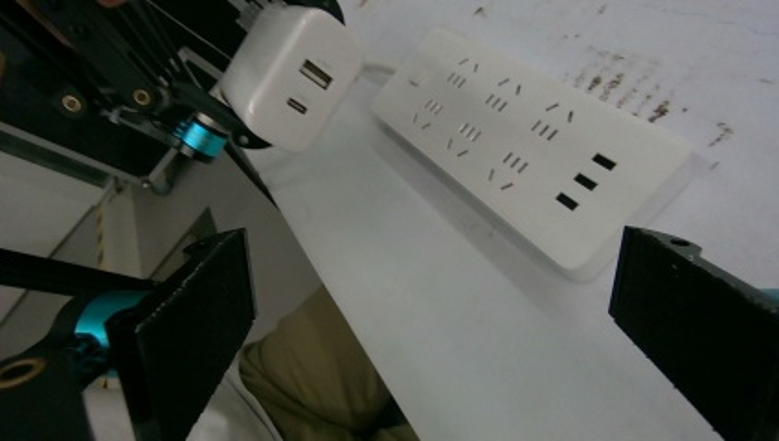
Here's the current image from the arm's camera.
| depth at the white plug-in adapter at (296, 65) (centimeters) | 13 |
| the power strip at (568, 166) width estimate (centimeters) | 9 |
